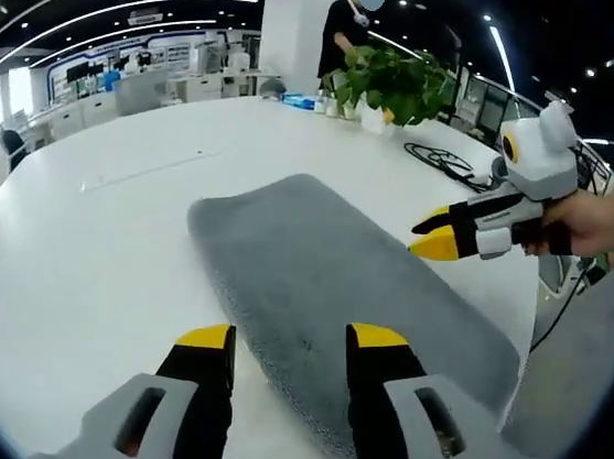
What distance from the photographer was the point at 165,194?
282 millimetres

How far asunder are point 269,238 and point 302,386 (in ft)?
0.453

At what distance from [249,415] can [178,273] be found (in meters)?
0.140

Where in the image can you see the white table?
(77, 250)

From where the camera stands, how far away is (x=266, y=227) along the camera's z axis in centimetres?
23.2

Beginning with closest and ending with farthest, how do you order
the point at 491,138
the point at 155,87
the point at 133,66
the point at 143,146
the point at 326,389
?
the point at 326,389, the point at 143,146, the point at 155,87, the point at 133,66, the point at 491,138

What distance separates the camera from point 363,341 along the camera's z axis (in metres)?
0.093

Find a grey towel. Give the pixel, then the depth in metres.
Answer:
(321, 273), 0.200 metres

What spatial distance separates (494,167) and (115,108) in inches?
100.58

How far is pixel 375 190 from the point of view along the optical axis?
0.364 meters

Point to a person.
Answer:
[341, 30]

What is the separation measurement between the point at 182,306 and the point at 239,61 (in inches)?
132.64

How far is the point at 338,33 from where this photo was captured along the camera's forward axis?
1250 mm

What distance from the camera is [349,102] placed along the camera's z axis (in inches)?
25.32

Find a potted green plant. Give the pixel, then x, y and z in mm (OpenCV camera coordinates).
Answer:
(390,75), at (230, -413, 502)

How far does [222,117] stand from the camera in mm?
600

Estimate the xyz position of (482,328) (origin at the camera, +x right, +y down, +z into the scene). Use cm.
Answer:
(17.5, 10.1, 17.0)

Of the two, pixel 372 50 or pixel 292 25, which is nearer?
pixel 372 50

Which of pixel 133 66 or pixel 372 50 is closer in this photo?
pixel 372 50

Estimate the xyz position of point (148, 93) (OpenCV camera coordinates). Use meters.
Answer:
(-1.498, -1.281, 1.551)

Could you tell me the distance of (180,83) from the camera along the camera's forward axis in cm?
189.6
